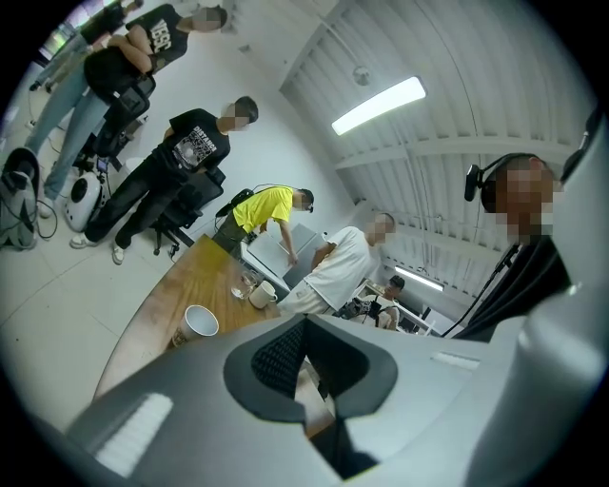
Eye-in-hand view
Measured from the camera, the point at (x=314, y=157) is 2185 mm away.
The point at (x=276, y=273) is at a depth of 1384 mm.
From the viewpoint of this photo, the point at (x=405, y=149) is 1183 mm away.
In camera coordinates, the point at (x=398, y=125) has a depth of 1173 mm.
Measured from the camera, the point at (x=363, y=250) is 1141 mm away.
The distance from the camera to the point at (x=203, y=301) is 372 mm.
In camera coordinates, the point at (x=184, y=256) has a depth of 454 mm.
